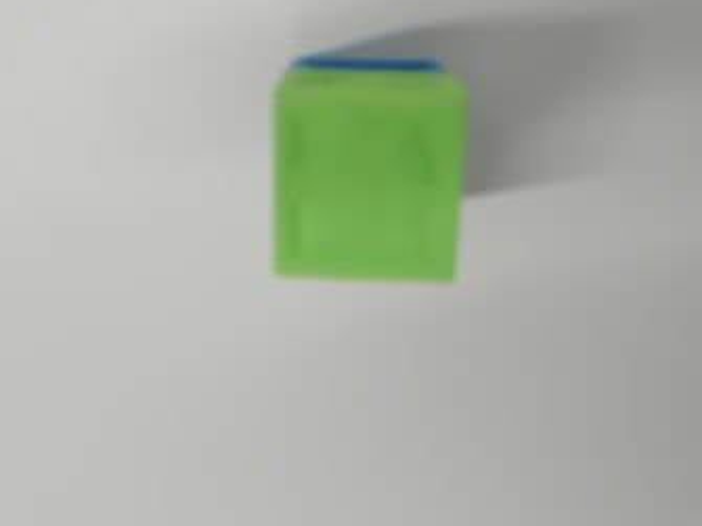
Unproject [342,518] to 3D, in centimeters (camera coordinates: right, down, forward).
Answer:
(-0.4, 10.8, 44.6)

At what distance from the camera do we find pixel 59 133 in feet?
1.326

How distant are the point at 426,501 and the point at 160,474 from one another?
11.2cm

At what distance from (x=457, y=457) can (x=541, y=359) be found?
2.15 inches

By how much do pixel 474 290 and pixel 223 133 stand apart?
11.4cm

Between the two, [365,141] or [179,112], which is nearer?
[365,141]

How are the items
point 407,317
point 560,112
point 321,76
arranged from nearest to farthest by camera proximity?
1. point 321,76
2. point 560,112
3. point 407,317

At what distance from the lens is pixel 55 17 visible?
0.392 m

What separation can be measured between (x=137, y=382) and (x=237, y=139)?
4.31 inches

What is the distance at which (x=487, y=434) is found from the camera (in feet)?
1.418

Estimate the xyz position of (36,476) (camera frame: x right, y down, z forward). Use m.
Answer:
(-0.131, 0.089, 0.446)

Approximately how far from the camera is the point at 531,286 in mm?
414

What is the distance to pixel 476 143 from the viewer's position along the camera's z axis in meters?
0.399

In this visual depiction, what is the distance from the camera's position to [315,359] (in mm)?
426

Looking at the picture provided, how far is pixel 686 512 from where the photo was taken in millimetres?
439

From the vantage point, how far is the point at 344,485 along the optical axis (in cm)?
44.1

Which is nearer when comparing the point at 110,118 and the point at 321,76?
the point at 321,76

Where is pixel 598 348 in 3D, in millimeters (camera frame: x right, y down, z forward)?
(98, 34, 420)

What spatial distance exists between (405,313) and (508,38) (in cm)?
11.2

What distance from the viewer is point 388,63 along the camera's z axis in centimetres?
39.1

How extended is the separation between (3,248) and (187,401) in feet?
0.309

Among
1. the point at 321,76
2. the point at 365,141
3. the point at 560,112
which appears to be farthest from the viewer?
the point at 560,112
